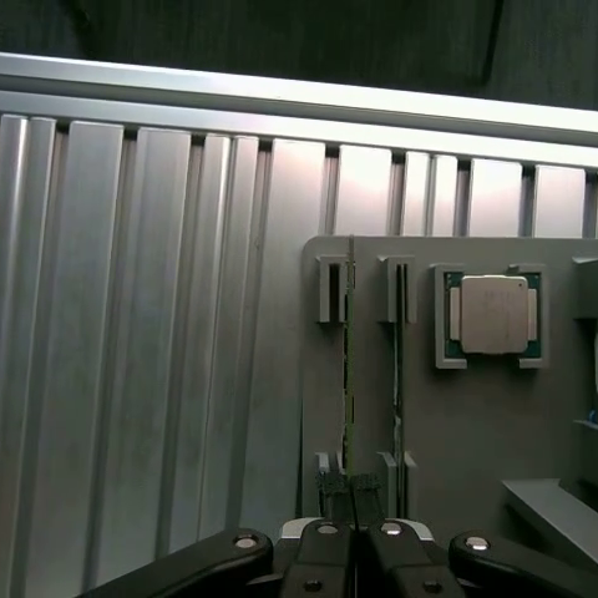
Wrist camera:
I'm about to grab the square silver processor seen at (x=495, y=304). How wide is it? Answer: 3.9 cm
